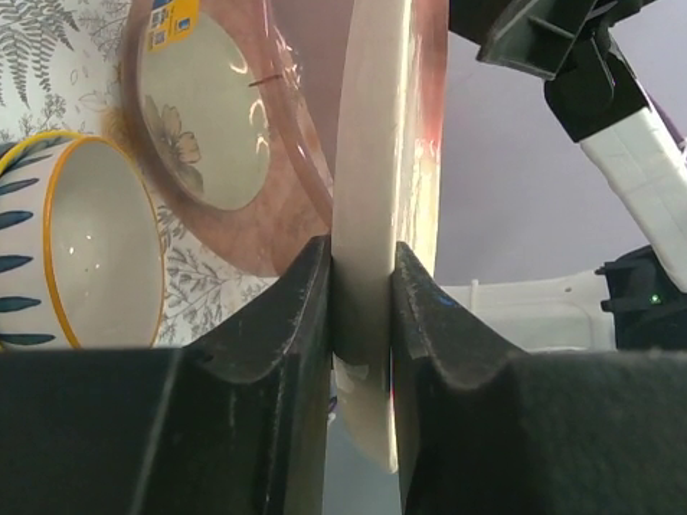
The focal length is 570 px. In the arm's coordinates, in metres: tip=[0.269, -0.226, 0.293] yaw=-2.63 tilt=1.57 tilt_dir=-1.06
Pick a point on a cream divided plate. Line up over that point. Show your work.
Cream divided plate: at (392, 107)
Going straight down, the gripper lands: left of the picture
Error right in the picture ≈ -0.040 m, after correcting for the viewing angle (in raw pixels, the point is right of the landing spot)
Error up in the picture ≈ 0.004 m
Picture right, in the arm's axes = (cos(yaw), sin(yaw)) = (cos(-2.63), sin(-2.63)) = (-0.872, -0.490)
Picture up, in the arm's axes = (-sin(yaw), cos(yaw)) = (0.490, -0.872)
Move = error right × picture right + error up × picture up = -0.040 × (-0.872, -0.490) + 0.004 × (0.490, -0.872) = (0.037, 0.016) m
New position = tip + move = (0.269, -0.226) + (0.037, 0.016) = (0.306, -0.210) m
Distance to move = √(0.037² + 0.016²) = 0.040 m
Lined up before the move (within 0.02 m)? 0.040 ≥ 0.02, so no
